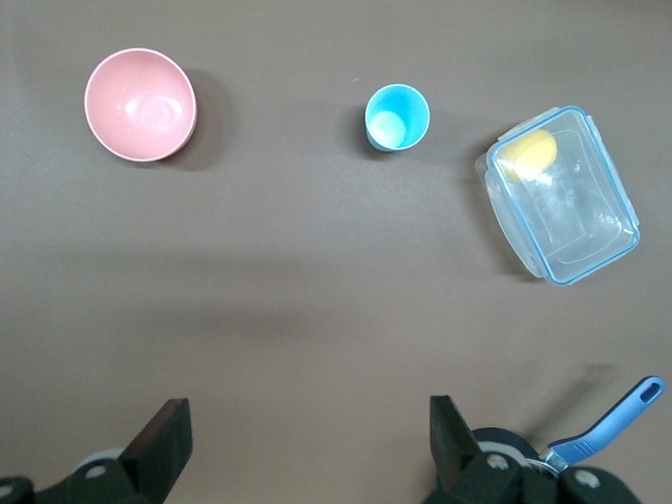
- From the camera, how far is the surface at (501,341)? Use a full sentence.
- By my estimate, the surface at (501,341) is 590 mm from the camera.
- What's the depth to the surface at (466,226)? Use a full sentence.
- From where the picture was taken, the surface at (466,226) is about 573 mm away.
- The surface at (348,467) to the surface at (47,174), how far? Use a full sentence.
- Measured point to point, the surface at (348,467) and the surface at (47,174) are 594 mm apart.
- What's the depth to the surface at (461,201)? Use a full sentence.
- By my estimate, the surface at (461,201) is 570 mm from the camera.
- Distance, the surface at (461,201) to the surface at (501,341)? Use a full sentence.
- Measured point to point, the surface at (461,201) and the surface at (501,341) are 213 mm apart.
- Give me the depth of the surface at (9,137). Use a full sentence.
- The z-distance from the camera to the surface at (9,137) is 543 mm.
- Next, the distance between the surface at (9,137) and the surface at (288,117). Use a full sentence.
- From the surface at (9,137) to the surface at (288,117) it is 375 mm.
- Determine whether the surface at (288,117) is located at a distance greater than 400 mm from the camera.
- yep
